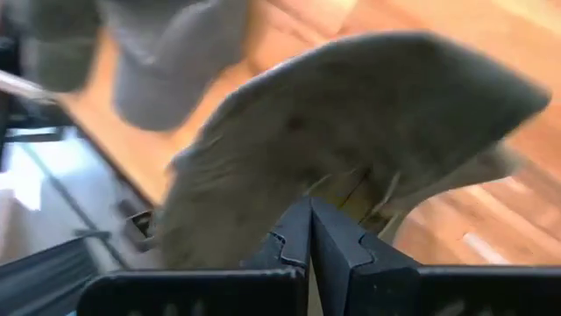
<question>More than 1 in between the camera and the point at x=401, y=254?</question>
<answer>Yes</answer>
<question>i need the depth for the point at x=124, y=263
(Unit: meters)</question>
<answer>Approximately 1.986 m</answer>
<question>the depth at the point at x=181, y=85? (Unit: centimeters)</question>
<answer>Approximately 33.3 cm</answer>
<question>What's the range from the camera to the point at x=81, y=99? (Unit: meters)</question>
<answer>Approximately 0.472 m</answer>
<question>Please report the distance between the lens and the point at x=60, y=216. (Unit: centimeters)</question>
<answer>Approximately 231.4 cm</answer>
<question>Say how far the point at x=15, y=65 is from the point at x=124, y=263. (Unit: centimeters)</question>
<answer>Approximately 184.7 cm</answer>
